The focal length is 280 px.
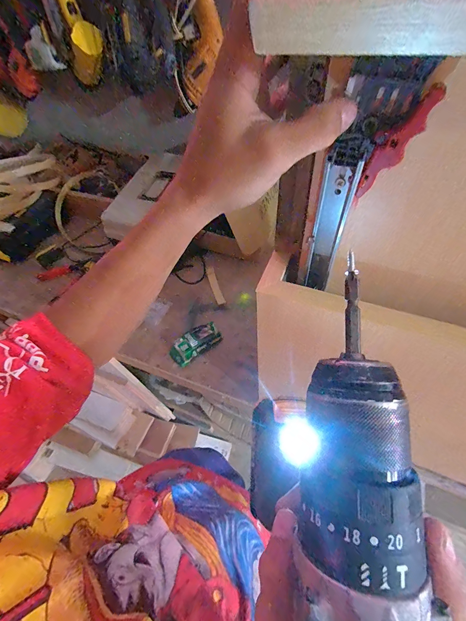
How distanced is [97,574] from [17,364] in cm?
21.2

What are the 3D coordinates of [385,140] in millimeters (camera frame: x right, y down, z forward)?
(95, -106, 174)

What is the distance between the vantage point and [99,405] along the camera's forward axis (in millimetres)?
1121

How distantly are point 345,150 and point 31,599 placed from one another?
0.374 meters

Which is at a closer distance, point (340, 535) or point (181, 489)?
point (340, 535)

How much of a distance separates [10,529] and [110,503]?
0.156 metres

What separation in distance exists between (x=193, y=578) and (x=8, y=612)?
0.224m

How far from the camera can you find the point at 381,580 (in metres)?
0.096

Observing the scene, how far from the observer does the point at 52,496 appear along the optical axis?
0.906 ft

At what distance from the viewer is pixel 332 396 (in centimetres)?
11.5

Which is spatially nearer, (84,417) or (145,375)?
(145,375)

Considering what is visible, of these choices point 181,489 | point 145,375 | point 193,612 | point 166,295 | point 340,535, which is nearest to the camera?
point 340,535

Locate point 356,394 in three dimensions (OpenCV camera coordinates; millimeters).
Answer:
(49, 33, 111)

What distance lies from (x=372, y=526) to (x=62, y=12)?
112.1 centimetres

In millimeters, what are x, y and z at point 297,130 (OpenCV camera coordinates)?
(37, -104, 161)

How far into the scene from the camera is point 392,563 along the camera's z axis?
0.319ft

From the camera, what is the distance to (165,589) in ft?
1.034

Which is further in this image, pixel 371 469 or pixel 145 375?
pixel 145 375

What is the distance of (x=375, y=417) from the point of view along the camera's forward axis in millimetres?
108

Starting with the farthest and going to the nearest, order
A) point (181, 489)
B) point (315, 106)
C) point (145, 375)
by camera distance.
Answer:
point (145, 375)
point (181, 489)
point (315, 106)

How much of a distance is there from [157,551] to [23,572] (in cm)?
18.3

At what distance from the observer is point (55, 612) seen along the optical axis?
19.7 centimetres

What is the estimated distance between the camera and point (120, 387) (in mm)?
1154
